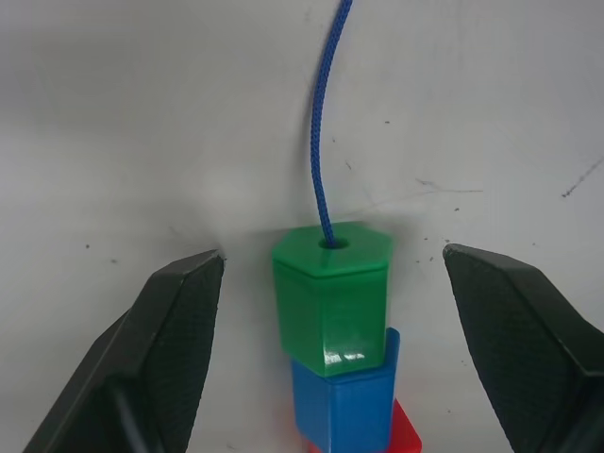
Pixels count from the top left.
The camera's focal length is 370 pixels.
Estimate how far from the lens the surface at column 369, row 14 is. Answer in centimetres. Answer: ~9.1cm
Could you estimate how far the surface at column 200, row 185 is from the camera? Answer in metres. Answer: ~0.096m
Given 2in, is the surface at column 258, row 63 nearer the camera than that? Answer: No
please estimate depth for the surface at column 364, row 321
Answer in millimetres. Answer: ~92mm
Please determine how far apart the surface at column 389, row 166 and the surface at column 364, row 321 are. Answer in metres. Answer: ~0.044m
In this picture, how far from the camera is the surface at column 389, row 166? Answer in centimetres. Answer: ~10.6cm
